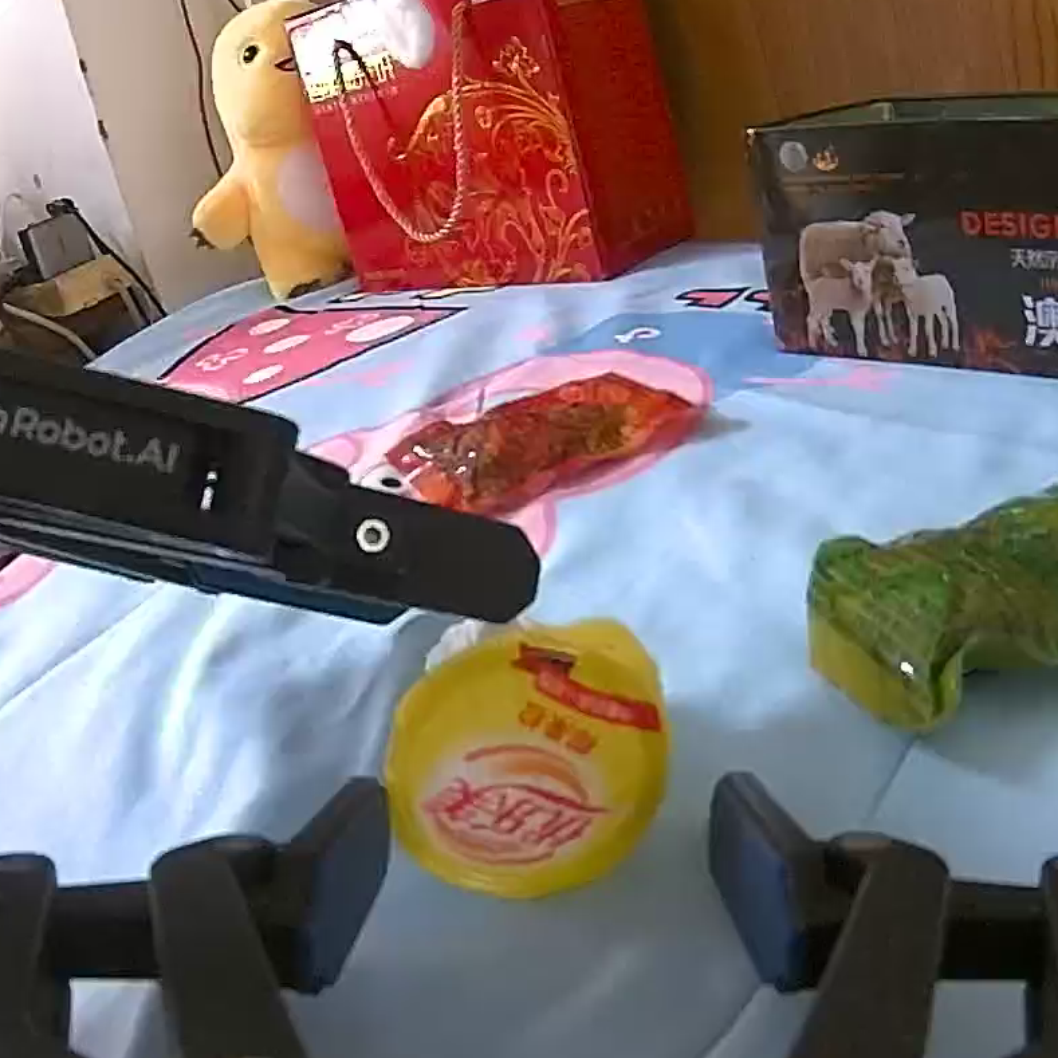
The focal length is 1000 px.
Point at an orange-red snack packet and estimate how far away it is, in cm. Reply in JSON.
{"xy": [491, 461], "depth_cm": 30.1}
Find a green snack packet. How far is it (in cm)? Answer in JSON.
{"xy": [1057, 577], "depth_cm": 17.9}
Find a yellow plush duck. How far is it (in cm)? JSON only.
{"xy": [275, 195], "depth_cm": 64.8}
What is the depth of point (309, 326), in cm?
58.5
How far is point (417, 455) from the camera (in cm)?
32.4
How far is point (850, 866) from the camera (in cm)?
8.9
